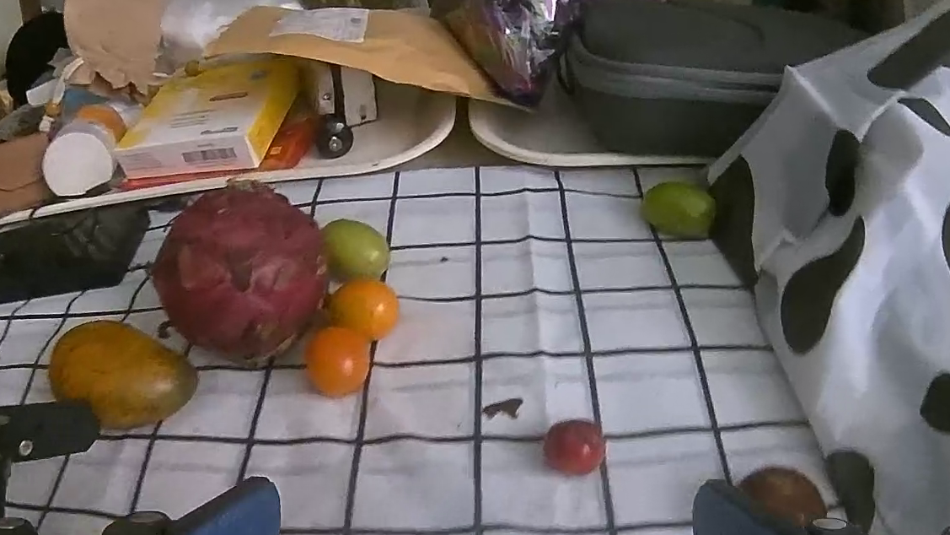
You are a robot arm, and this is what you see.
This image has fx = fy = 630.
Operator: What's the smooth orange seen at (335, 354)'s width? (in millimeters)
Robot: roughly 26 mm
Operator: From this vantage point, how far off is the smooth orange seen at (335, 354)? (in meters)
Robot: It's about 0.250 m away.
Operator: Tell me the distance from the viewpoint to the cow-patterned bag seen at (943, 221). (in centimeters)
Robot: Around 21.2 cm.
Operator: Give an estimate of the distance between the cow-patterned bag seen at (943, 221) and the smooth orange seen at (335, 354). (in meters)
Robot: About 0.262 m apart.
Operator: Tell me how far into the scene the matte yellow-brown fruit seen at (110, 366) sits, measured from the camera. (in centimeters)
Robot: 23.3 cm, roughly.
